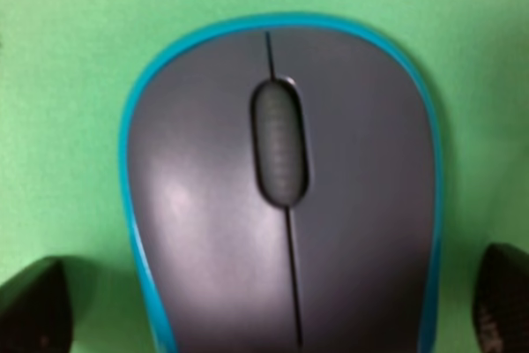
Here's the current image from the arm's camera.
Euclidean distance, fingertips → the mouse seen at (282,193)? 1.9 inches.
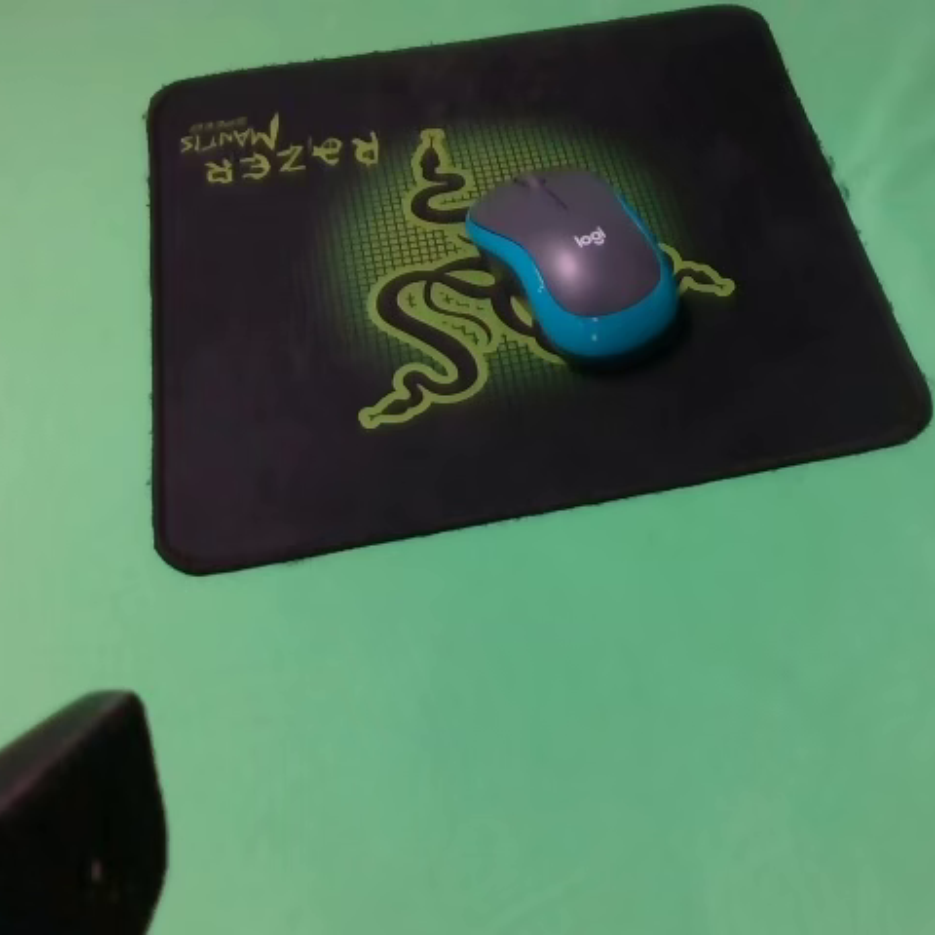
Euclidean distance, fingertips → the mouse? 12.2 inches.
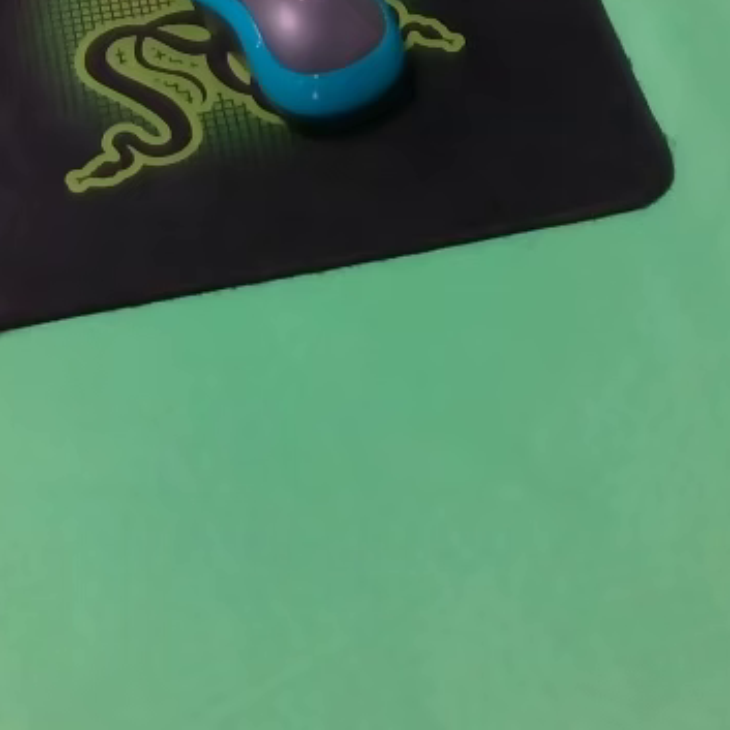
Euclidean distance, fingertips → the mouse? 12.3 inches.
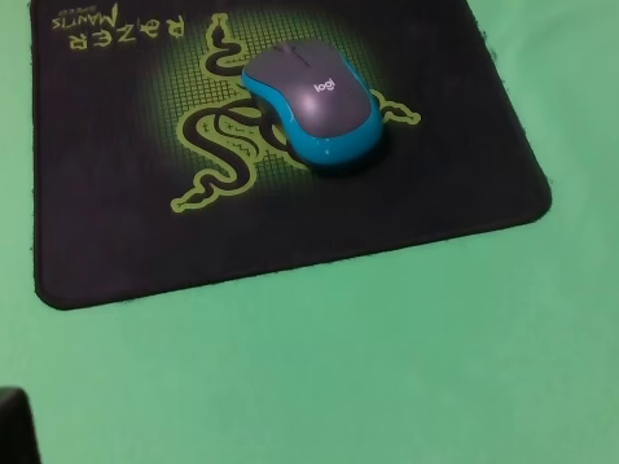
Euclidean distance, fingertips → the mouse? 12.2 inches.
